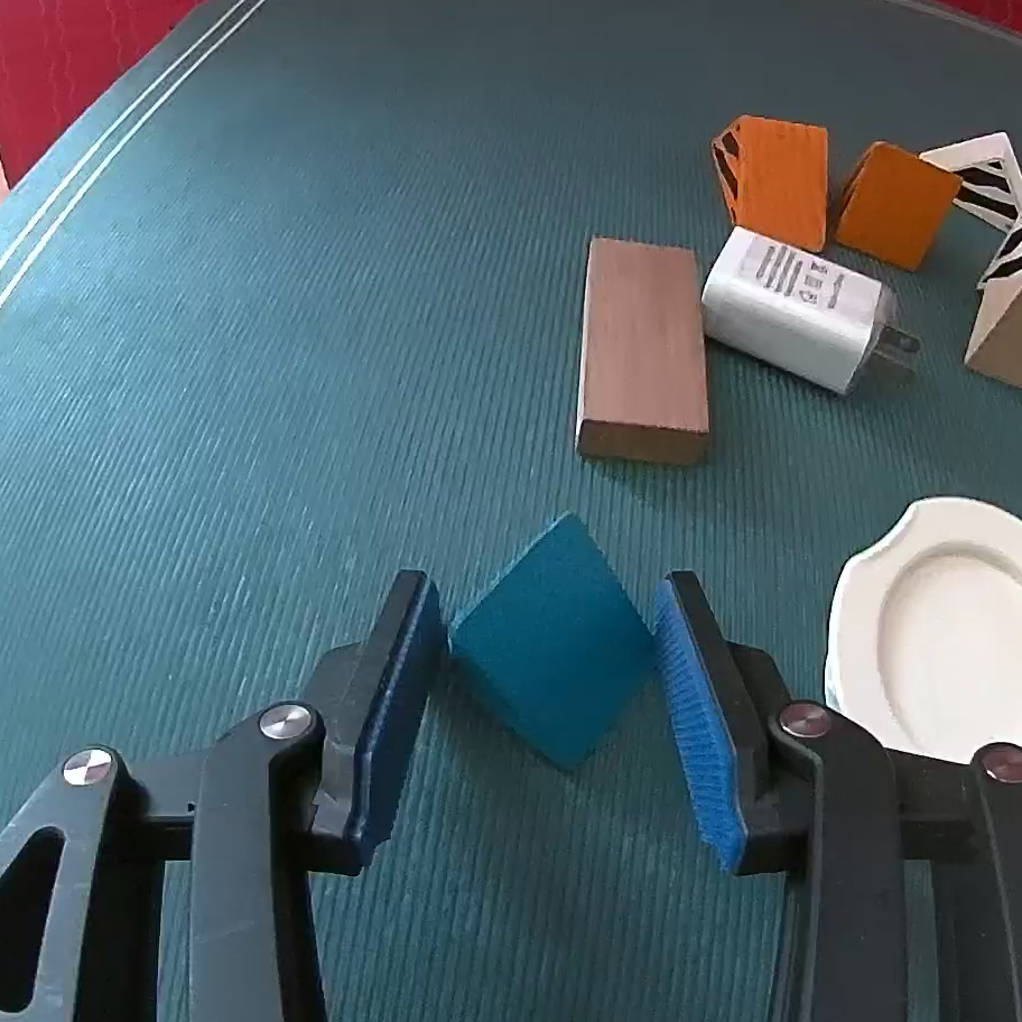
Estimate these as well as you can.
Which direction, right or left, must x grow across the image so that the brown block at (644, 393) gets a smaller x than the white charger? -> right
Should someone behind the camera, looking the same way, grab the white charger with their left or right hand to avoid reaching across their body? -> right
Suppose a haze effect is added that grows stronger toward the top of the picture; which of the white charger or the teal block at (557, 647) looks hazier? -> the white charger
